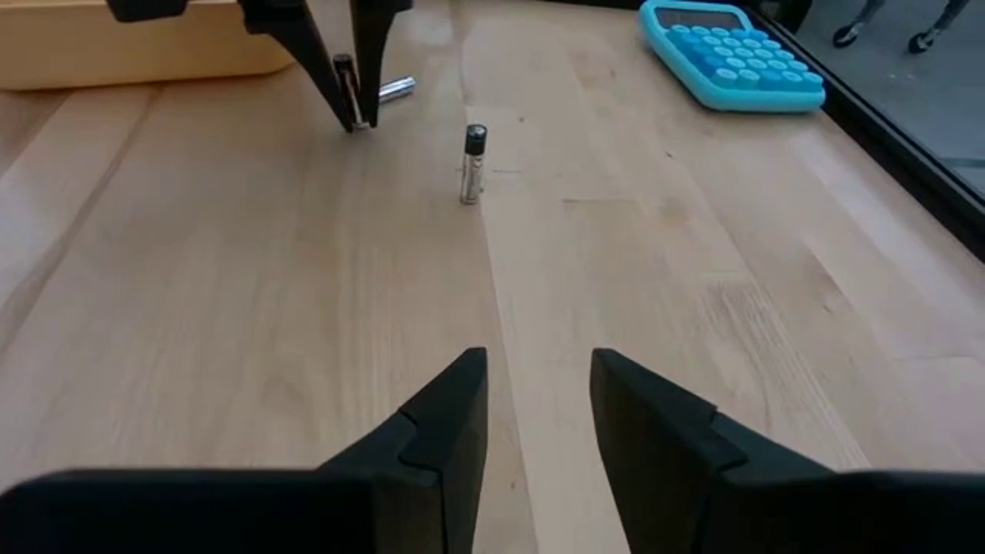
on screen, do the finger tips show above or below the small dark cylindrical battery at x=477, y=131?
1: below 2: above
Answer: 1
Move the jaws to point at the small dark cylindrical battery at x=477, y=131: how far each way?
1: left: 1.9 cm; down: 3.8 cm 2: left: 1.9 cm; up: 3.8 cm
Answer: 2
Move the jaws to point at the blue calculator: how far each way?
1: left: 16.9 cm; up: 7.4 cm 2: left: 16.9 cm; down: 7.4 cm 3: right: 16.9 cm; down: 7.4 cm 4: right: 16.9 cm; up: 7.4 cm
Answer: 4
